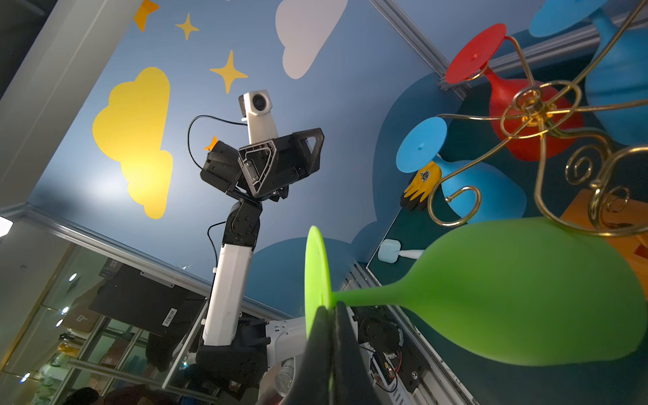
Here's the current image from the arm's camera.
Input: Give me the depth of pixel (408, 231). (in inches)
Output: It's about 28.5 in away.
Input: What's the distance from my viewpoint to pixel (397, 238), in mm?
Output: Pixel (397, 238) sits about 752 mm away.
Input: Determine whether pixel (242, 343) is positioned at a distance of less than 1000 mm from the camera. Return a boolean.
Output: true
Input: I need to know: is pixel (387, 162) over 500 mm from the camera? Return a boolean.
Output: true
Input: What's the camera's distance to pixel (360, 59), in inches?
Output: The camera is 29.8 in from pixel (360, 59).
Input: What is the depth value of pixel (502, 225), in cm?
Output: Pixel (502, 225) sits about 13.2 cm away.
